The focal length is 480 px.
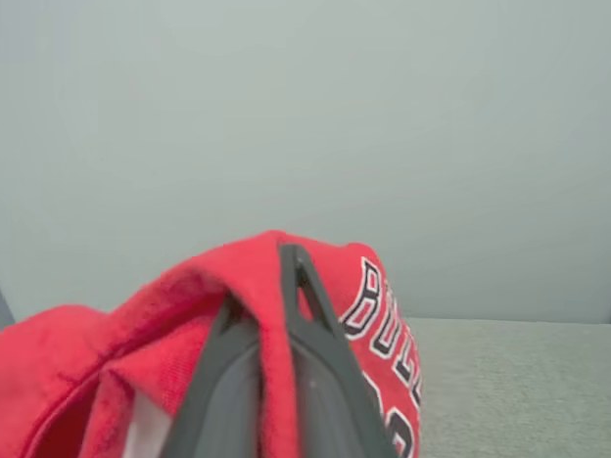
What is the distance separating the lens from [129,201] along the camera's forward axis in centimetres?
63.9

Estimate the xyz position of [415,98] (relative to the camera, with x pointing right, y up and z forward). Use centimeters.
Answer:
(12.2, 14.5, 53.8)

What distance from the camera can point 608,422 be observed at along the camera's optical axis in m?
0.296

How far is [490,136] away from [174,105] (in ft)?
1.205

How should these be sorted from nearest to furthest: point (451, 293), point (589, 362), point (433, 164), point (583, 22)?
point (589, 362) → point (583, 22) → point (433, 164) → point (451, 293)

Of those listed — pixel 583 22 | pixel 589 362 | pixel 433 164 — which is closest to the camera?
pixel 589 362

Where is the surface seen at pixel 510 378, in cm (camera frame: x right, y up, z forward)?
(14.1, -10.3, 33.7)

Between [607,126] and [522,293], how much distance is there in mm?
236

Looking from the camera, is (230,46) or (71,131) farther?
(71,131)

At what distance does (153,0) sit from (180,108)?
12.0cm

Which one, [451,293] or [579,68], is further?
[451,293]

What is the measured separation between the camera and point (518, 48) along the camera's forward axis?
503mm

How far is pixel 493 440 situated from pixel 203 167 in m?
0.446

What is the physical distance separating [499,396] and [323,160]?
0.344 m

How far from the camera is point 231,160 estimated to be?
596 millimetres

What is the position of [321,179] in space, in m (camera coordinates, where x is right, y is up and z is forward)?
(0.019, 0.061, 0.599)

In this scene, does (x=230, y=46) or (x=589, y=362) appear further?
(x=230, y=46)

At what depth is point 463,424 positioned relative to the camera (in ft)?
0.991

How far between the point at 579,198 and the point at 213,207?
451 millimetres

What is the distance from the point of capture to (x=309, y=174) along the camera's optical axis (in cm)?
59.6

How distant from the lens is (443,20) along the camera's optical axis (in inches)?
19.48

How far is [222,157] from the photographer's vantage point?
0.594 metres

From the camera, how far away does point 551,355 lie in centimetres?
35.7
